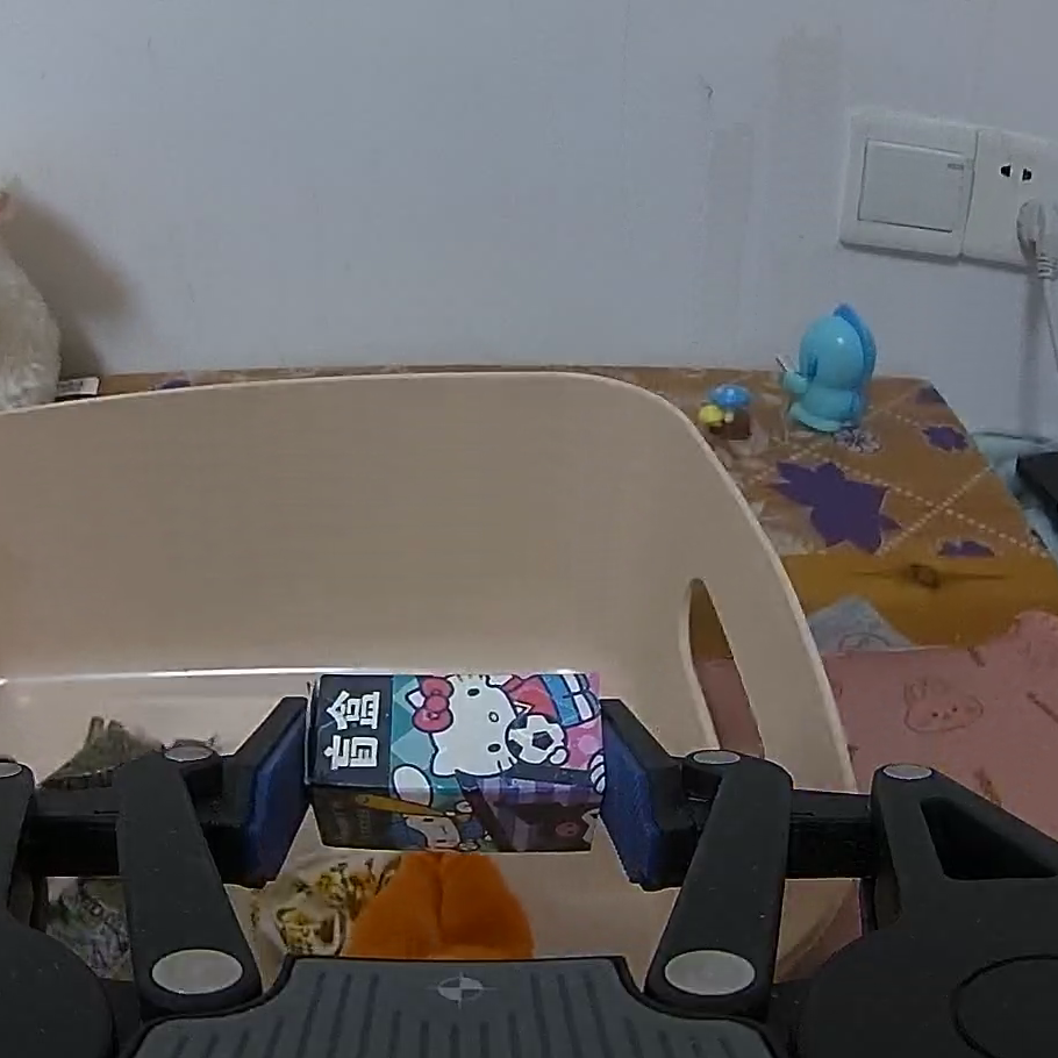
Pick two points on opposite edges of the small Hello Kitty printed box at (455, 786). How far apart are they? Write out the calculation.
Real size ≈ 2.8 cm
Edge pixels: (455, 674), (455, 850)
Size in pixels = 850 - 674 = 176 px
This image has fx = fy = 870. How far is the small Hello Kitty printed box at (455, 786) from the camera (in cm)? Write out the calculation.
Distance from the camera = focal length · real size / size in pixels = 870 · 2.8 / 176 = 13.8 cm
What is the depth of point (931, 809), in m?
0.081
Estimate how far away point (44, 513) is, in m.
0.290
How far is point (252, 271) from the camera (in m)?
0.538
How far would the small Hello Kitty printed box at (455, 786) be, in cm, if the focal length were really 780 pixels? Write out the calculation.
Distance from the camera = focal length · real size / size in pixels = 780 · 2.8 / 176 = 12.4 cm
